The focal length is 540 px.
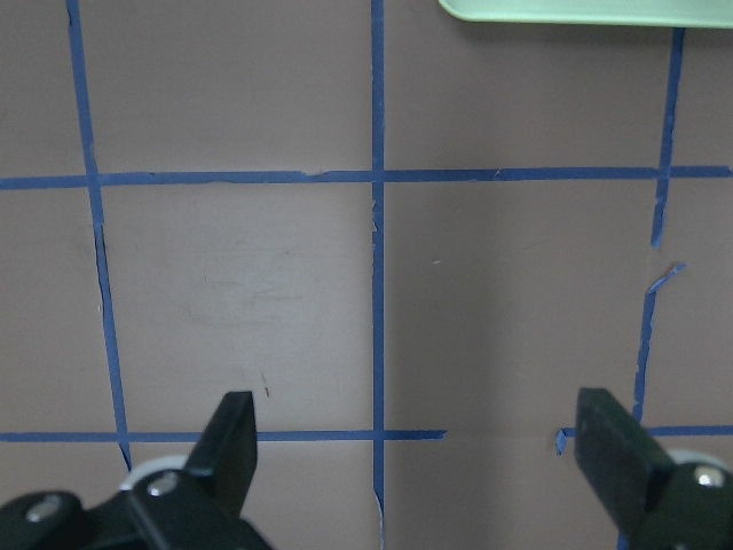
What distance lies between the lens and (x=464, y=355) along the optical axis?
479 mm

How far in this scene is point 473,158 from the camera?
44.1 centimetres

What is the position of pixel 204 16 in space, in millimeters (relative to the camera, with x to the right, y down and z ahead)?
(-133, -199, 416)

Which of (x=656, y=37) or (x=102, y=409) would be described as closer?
(x=656, y=37)

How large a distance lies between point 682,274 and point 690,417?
138mm

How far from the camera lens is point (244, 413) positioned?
133 mm

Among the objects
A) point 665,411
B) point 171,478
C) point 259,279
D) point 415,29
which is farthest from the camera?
point 665,411

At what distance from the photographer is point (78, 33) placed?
16.45 inches

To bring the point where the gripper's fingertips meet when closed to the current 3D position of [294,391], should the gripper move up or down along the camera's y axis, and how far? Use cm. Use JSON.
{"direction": "down", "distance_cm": 6.8}

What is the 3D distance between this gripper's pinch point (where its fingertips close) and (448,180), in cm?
31.2

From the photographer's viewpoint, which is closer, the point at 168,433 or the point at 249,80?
the point at 249,80

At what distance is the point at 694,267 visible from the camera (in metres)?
0.462

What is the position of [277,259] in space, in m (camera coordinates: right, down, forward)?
(-0.084, -0.011, 0.457)

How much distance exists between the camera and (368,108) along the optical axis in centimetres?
43.1

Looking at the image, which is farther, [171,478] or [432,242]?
[432,242]

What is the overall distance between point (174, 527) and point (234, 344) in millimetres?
401

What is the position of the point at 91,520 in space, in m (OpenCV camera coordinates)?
(-0.052, 0.045, 0.097)

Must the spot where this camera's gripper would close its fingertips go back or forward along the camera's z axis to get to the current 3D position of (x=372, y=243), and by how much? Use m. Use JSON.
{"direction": "forward", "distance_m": 0.296}

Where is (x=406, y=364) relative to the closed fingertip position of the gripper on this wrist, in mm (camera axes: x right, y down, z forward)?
(16, 44, 321)

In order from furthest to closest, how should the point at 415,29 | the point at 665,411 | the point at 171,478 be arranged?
the point at 665,411
the point at 415,29
the point at 171,478

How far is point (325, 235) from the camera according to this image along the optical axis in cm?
45.3

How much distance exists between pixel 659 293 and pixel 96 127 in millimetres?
494

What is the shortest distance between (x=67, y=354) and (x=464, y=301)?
356mm

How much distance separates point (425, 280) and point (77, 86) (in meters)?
0.323

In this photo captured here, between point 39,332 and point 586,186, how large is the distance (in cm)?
49.0

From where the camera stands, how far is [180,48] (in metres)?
0.421

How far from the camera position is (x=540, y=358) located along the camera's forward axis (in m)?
0.480
